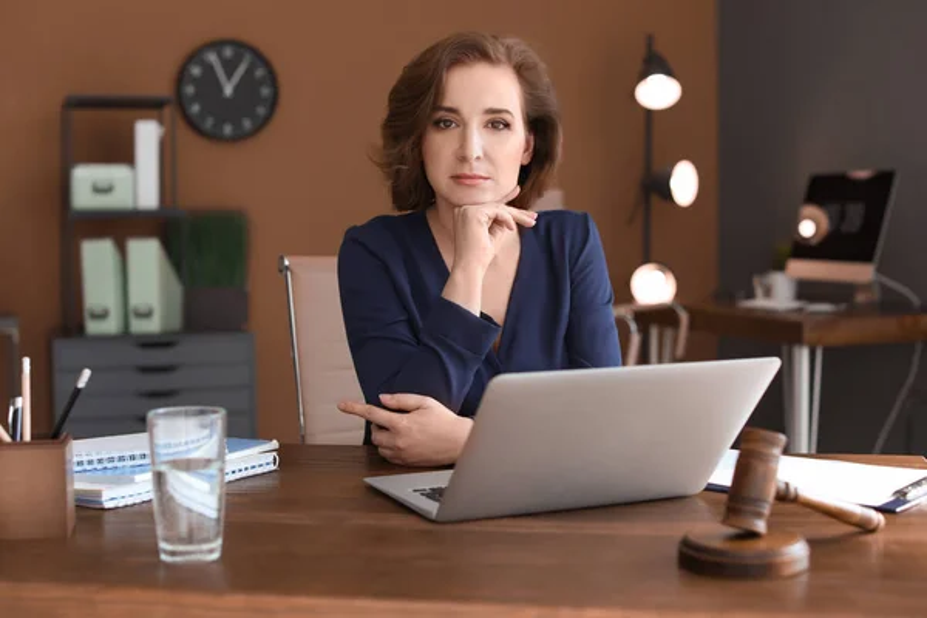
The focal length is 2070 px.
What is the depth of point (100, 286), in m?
5.874
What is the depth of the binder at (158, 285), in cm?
588.5
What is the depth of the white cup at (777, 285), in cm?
587.8
